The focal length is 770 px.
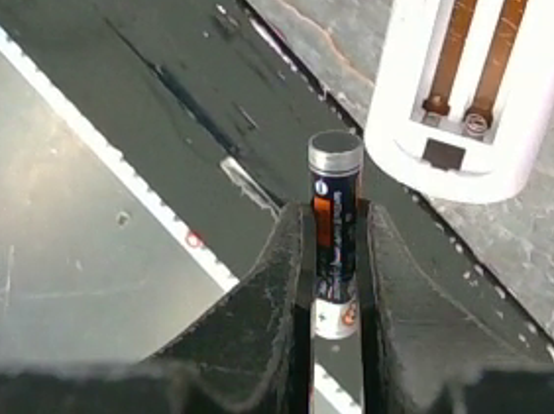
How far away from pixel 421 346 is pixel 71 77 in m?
0.363

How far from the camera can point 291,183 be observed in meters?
0.389

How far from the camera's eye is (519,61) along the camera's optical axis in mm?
170

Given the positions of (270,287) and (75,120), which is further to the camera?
(75,120)

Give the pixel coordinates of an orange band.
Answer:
(323, 218)

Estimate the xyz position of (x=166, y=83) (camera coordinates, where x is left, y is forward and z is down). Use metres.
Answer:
(0.056, 0.390, -0.063)

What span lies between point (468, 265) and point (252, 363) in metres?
0.310

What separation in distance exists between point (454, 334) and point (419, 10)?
4.10 inches

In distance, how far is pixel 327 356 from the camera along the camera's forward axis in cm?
43.0

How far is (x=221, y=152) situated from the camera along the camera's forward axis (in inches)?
15.57

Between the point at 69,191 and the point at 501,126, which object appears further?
the point at 69,191

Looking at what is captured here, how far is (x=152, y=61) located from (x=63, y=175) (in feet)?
0.324

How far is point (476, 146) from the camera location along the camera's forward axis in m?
0.184

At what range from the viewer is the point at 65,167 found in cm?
44.3

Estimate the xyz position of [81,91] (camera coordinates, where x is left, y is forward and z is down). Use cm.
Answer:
(10.3, 41.3, -6.2)

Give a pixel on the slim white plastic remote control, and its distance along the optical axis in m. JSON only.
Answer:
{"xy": [478, 71], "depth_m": 0.177}

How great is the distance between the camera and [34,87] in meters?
0.426

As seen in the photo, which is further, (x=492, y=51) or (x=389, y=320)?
(x=492, y=51)

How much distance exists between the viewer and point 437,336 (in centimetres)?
8.4
